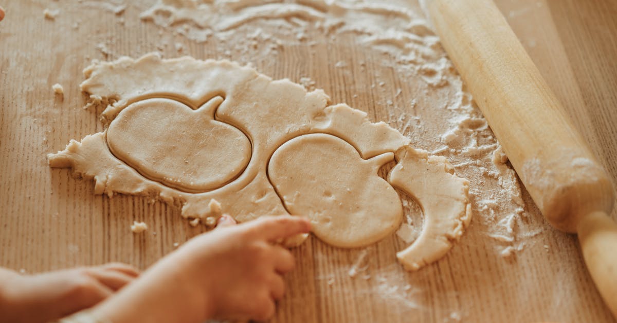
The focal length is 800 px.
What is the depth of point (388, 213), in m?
0.449
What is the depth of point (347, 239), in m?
0.441
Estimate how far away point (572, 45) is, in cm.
54.3
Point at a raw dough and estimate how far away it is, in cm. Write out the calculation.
Pixel: (261, 131)
Edge pixels: (83, 88), (465, 196)
Apparent size = √((465 - 83)² + (196 - 88)²) = 397 px
True size ≈ 23.5 cm
Depth = focal length × true size / apparent size = 800 × 23.5 / 397 = 47.4 cm
